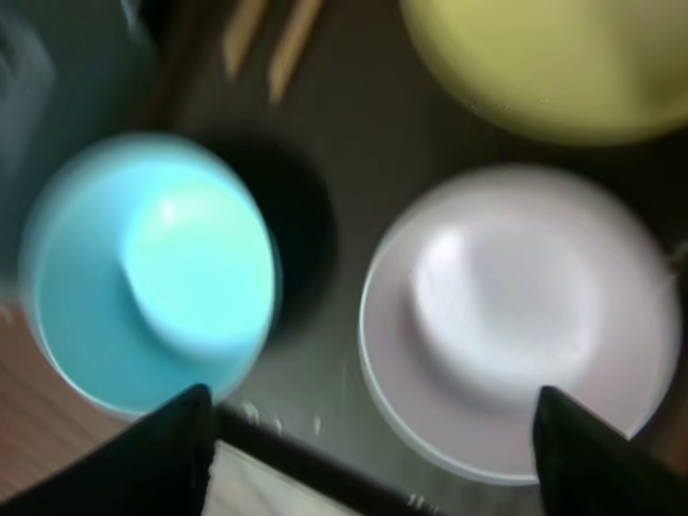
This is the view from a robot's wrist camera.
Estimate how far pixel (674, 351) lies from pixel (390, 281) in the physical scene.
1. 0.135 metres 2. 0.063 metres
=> 1. 0.135 metres
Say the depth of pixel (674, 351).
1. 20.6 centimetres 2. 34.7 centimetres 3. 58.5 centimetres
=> 1. 20.6 centimetres
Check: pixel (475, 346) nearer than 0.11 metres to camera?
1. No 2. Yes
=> 1. No
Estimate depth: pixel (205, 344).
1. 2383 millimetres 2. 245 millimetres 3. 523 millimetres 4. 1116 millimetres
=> 2. 245 millimetres
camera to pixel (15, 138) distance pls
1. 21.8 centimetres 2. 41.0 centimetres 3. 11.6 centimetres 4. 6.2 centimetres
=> 1. 21.8 centimetres
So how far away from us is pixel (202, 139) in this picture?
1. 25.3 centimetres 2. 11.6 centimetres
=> 1. 25.3 centimetres
